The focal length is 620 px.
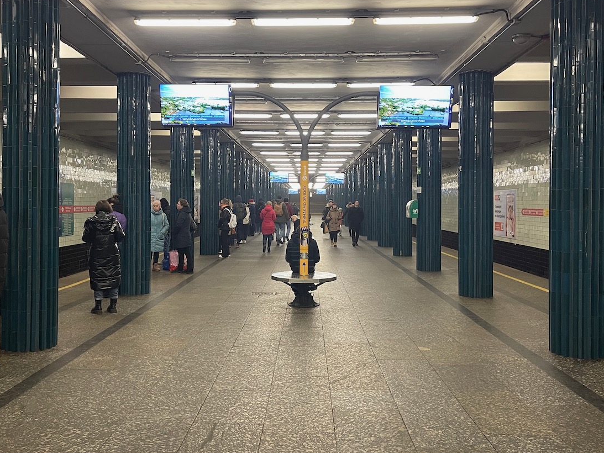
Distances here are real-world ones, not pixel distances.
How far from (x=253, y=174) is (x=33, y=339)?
85.3 feet

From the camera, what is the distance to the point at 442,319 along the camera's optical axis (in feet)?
26.2

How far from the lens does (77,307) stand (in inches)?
345

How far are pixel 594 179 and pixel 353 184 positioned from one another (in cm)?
2801

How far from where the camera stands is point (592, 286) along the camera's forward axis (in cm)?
622

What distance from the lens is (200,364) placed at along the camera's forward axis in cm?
560

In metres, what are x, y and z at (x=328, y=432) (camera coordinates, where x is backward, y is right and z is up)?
(-3.98, 0.17, -1.30)

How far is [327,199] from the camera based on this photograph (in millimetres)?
68587

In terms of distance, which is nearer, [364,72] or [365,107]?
[364,72]

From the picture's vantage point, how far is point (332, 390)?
4.88 m

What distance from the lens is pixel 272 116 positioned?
1598 cm

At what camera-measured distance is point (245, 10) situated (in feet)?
24.2

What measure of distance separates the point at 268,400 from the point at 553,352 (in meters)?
3.23

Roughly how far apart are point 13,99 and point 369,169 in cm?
2134

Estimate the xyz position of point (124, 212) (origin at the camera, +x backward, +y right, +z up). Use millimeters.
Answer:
(-9832, -2840, 218)

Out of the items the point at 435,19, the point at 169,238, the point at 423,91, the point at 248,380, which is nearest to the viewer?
the point at 248,380

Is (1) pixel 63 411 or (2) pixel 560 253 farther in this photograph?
(2) pixel 560 253

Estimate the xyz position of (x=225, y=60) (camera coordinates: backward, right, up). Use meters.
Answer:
(-9.70, -1.21, 2.63)

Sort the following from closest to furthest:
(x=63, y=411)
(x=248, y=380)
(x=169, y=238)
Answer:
(x=63, y=411)
(x=248, y=380)
(x=169, y=238)

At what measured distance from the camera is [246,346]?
20.8ft

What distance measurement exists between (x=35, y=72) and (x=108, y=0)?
1389 mm

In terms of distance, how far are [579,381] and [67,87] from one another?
1028 cm

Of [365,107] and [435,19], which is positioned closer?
[435,19]
